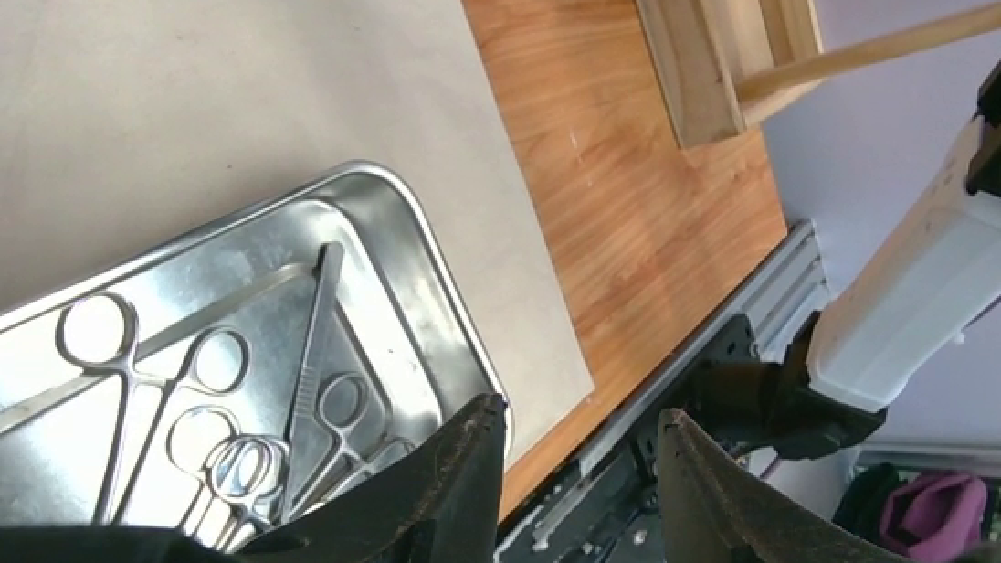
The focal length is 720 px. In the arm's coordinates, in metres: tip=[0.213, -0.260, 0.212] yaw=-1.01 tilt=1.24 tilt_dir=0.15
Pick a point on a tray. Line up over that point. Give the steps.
Tray: at (218, 300)
Where the gripper would land: (193, 422)
Error right in the picture ≈ 0.003 m
Error up in the picture ≈ 0.049 m
Picture right, in the arm's axes = (cos(yaw), sin(yaw)) = (cos(-1.01), sin(-1.01)) = (0.532, -0.847)
Picture up, in the arm's axes = (-sin(yaw), cos(yaw)) = (0.847, 0.532)
Move = error right × picture right + error up × picture up = 0.003 × (0.532, -0.847) + 0.049 × (0.847, 0.532) = (0.043, 0.024) m
Goal = tip + move = (0.213, -0.260) + (0.043, 0.024) = (0.256, -0.236) m
Length of the move = √(0.043² + 0.024²) = 0.049 m
Lined up already (within 0.02 m)? 0.049 ≥ 0.02, so no
